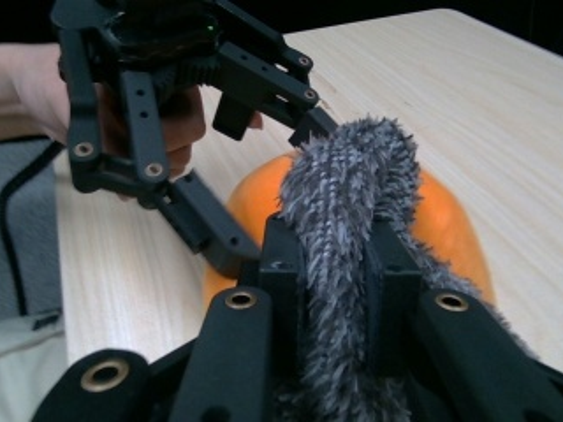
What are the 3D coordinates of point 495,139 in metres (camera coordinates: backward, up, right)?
(-0.355, 0.067, 0.200)

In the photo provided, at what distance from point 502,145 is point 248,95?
0.278 meters

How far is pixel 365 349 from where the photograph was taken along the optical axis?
0.250ft

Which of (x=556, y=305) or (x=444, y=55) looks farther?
(x=444, y=55)

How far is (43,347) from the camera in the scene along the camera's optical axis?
0.313 m

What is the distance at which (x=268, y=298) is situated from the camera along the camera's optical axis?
0.221ft

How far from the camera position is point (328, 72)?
0.448m

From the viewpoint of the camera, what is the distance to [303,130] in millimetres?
181

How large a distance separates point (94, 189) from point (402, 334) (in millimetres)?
113

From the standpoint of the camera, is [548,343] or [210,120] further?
[210,120]

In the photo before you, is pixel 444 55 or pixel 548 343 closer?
pixel 548 343

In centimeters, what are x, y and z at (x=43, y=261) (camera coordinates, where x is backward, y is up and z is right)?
(-108.1, -14.2, -67.3)

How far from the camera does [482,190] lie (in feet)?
1.002

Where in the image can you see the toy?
(438, 218)

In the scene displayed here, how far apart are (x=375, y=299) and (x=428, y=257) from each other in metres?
0.028

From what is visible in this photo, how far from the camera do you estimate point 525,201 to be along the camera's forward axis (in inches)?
11.69

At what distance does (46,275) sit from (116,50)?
43.08 inches

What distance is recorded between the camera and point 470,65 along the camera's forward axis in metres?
0.465
